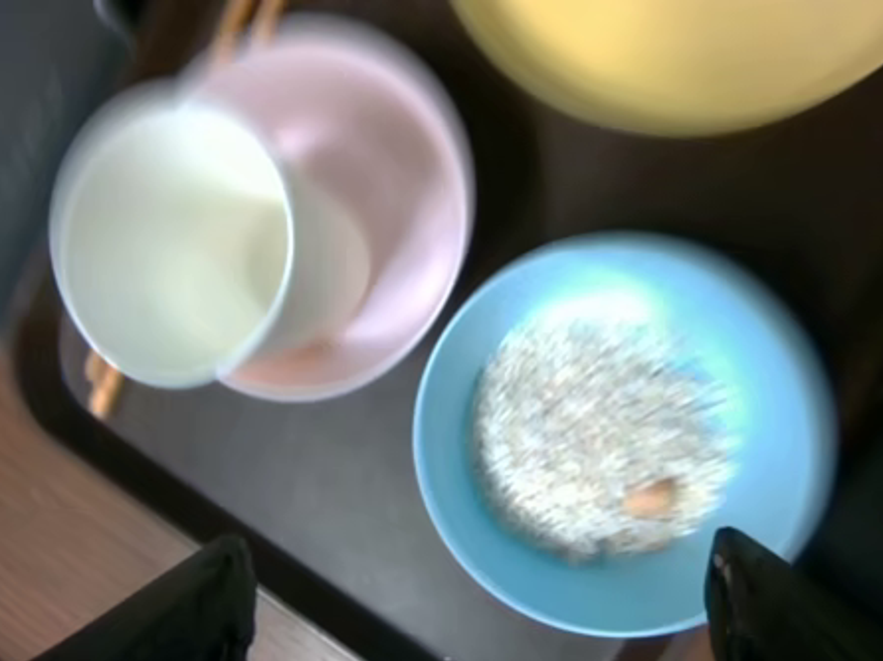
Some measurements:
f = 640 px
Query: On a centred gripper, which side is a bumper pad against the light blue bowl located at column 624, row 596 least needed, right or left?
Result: Left
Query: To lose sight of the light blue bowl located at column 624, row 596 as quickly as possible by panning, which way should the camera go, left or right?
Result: Left
